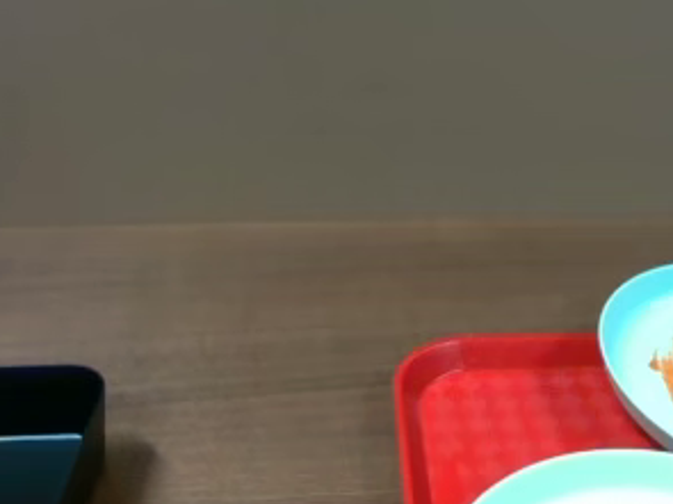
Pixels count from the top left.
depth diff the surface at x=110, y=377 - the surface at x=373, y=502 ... 98 mm
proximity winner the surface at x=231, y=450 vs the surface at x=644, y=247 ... The surface at x=231, y=450
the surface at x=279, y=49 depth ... 555 mm
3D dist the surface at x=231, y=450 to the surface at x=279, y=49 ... 309 mm
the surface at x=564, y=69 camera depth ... 559 mm
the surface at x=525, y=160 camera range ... 591 mm
